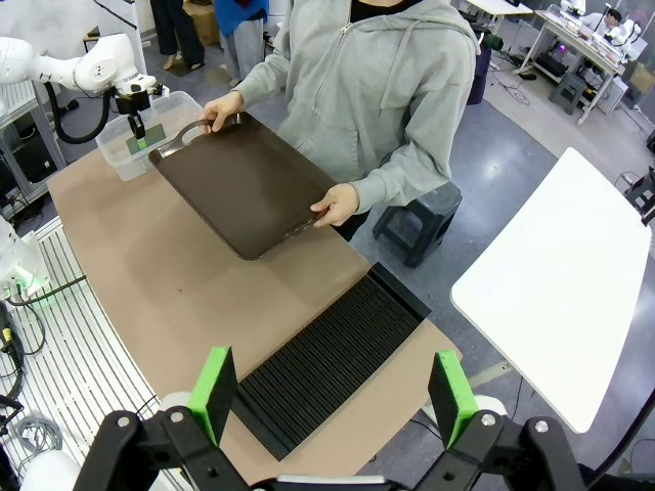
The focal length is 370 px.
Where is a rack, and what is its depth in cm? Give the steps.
Pixel: (333, 353)
Edge pixels: (302, 330), (356, 389)
Size in pixels = sqrt((356 - 302)^2 + (389 - 330)^2) = 80 px
True size: about 17.4 cm
Distance = focal length * true size / size in pixels = 370 * 17.4 / 80 = 80.5 cm
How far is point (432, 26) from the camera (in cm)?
61.5
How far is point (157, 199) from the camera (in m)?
0.942
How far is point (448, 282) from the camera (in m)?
1.985
